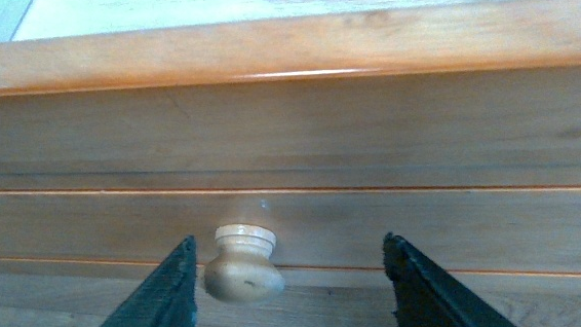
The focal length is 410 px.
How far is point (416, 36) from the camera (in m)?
0.062
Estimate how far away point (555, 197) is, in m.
0.090
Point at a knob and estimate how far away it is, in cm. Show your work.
Position in the image: (243, 264)
Edges: (244, 224), (244, 302)
Apparent size = 302 − 224 = 78 px
Physical size ≈ 2.1 cm
Distance = focal length × physical size ÷ apparent size = 410 × 2.1 ÷ 78 = 11.0 cm
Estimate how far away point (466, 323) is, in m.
0.069
